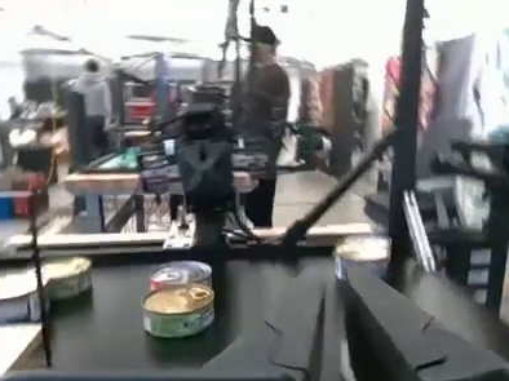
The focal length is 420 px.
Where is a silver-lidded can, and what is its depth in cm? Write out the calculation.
Position in the image: (185, 273)
Edge pixels: (152, 276), (211, 273)
Span in the image = √((211 − 152)² + (276 − 273)²) = 59 px
True span ≈ 8.1 cm
Depth = focal length × true span ÷ span in the image = 420 × 8.1 ÷ 59 = 57.7 cm
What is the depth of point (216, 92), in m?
0.614
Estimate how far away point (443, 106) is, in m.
2.960
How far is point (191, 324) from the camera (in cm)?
48.4
